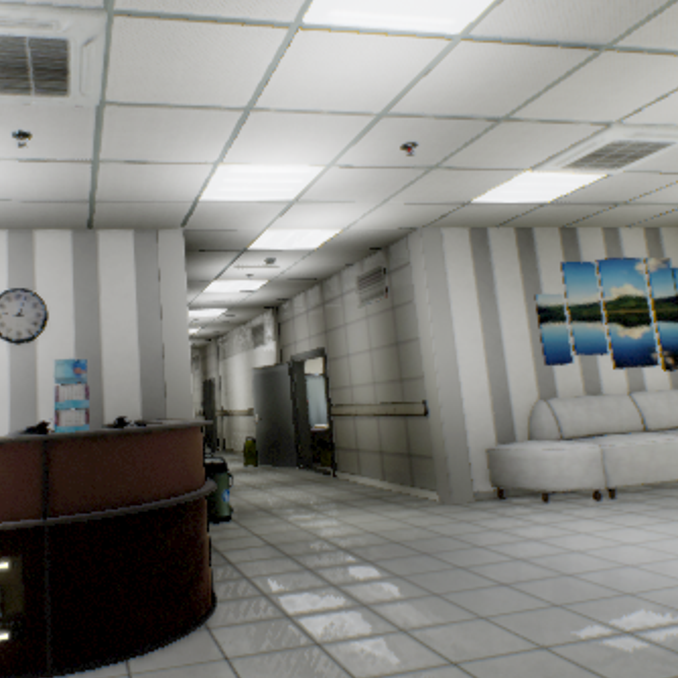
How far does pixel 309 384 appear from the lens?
1559 centimetres

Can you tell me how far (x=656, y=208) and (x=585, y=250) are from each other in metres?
0.97

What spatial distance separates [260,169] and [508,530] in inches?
156

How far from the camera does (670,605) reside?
13.7ft

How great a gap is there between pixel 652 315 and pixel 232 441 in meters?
11.5

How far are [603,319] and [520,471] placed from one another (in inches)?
102

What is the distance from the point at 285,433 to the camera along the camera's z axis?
12983 millimetres

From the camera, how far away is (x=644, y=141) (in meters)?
5.88

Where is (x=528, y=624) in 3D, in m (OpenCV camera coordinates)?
(0.99, 1.55, 3.89)

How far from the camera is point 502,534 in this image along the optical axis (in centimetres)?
621

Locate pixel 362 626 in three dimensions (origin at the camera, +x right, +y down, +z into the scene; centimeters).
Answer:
(9, 163, 388)

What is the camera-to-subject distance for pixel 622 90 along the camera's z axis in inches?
193

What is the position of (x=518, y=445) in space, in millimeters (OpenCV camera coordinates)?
(1948, 1181, 7946)

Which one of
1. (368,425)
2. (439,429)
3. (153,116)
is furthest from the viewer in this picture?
(368,425)

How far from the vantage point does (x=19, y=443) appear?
10.5 ft

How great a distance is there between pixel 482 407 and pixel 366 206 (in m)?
2.93

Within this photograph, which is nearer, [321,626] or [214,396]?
[321,626]

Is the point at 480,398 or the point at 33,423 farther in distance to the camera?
the point at 480,398

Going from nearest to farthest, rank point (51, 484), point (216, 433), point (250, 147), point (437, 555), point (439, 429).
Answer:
1. point (51, 484)
2. point (250, 147)
3. point (437, 555)
4. point (439, 429)
5. point (216, 433)

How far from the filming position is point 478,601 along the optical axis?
430 cm

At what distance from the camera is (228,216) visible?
6.78 meters

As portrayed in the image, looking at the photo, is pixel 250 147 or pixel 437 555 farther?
pixel 437 555

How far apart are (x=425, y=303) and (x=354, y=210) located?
1699 mm
